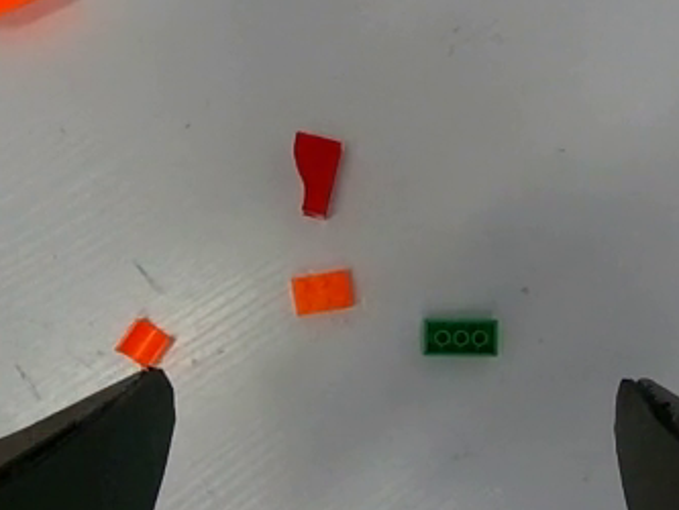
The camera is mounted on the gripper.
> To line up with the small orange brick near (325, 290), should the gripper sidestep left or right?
left
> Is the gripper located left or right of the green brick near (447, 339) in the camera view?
left
